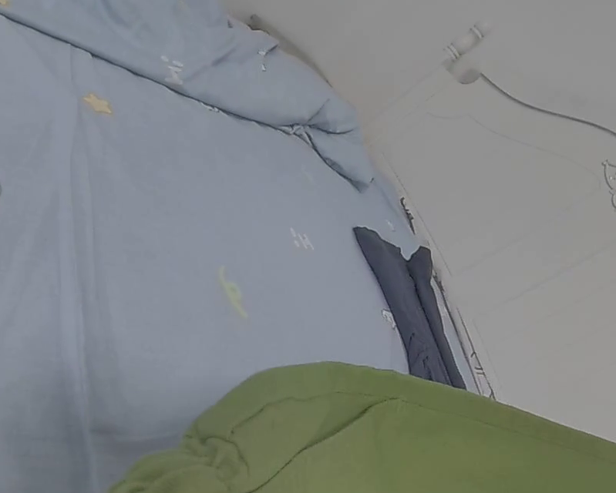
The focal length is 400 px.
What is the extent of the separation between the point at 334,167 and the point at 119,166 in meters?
0.613

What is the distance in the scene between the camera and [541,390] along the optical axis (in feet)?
2.941

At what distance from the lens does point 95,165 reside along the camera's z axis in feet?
1.007

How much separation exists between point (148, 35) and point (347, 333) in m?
0.466

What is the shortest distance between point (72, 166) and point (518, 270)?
102.7 cm

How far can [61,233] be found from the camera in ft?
0.784

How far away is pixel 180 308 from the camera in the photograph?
292mm

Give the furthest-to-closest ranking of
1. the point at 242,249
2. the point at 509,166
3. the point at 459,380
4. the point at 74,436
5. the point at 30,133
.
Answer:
the point at 509,166
the point at 459,380
the point at 242,249
the point at 30,133
the point at 74,436

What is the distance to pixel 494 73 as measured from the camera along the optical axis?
1.185 m

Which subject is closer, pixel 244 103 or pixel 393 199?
pixel 244 103

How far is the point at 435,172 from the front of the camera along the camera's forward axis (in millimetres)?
1227

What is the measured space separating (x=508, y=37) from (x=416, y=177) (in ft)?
1.776

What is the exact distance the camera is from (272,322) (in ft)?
1.247

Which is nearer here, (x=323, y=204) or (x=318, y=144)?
(x=323, y=204)

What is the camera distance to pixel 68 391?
18.1 cm

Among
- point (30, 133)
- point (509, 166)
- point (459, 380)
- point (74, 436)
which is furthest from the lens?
point (509, 166)

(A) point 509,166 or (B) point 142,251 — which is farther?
(A) point 509,166

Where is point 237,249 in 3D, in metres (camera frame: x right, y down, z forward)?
(-0.071, 0.002, 0.404)

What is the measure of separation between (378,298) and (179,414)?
477 mm

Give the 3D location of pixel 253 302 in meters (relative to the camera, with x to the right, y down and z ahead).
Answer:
(-0.051, 0.052, 0.374)

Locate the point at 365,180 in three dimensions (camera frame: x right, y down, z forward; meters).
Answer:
(0.135, -0.152, 0.955)

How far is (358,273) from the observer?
25.54 inches

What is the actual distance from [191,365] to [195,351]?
0.045ft
